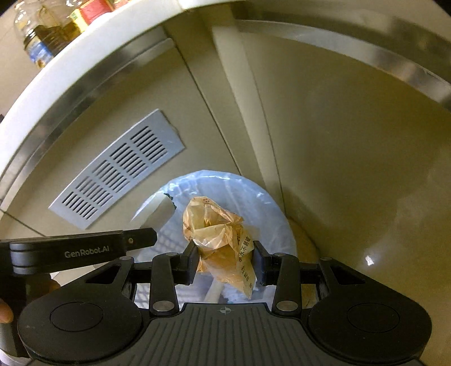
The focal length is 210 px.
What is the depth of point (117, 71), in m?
0.188
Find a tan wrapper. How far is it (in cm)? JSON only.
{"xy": [224, 243], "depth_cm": 12.3}
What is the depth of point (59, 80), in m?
0.142
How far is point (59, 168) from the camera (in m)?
0.222
